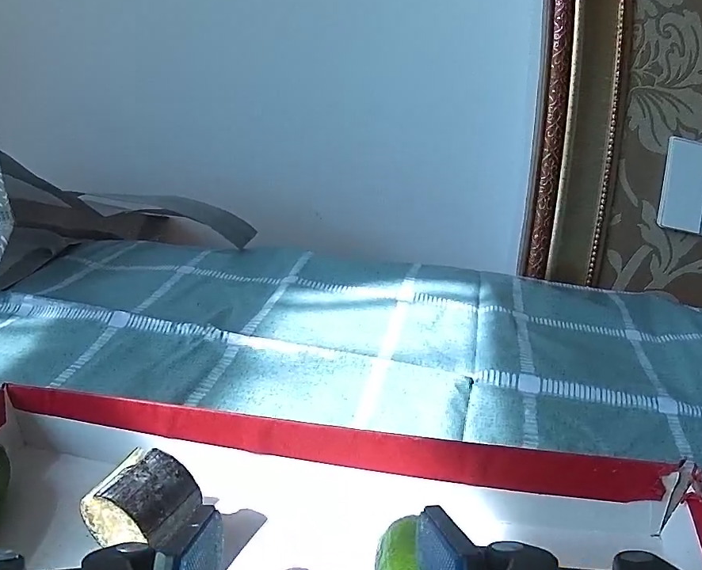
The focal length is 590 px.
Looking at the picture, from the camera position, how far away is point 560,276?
0.555 meters

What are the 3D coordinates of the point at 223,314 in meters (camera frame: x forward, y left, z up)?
(0.407, 0.089, -0.020)

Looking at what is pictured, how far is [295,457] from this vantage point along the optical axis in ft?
0.775

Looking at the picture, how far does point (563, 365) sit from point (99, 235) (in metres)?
0.443

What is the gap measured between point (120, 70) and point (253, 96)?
0.179m

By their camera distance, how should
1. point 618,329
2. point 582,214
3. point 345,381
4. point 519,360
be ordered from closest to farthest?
point 345,381, point 519,360, point 618,329, point 582,214

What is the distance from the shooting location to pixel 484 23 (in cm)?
54.4

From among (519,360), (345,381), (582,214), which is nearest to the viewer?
(345,381)

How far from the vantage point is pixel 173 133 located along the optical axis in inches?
26.05

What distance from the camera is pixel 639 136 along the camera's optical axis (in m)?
0.504

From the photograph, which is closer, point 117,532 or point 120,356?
point 117,532

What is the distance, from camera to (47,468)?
0.777ft

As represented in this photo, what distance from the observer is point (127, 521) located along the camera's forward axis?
180 millimetres

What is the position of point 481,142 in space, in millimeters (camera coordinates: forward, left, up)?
(589, -133, 149)

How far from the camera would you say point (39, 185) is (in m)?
0.450

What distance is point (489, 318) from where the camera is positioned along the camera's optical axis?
41.9cm

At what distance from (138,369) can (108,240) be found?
26.4 centimetres

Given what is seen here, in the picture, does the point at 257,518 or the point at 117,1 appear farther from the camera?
the point at 117,1

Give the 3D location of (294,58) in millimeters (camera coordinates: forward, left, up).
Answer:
(606, 58, 247)

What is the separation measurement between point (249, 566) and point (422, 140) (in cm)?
49.3

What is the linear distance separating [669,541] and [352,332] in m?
0.240

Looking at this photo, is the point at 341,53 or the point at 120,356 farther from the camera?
the point at 341,53

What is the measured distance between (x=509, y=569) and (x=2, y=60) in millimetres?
852
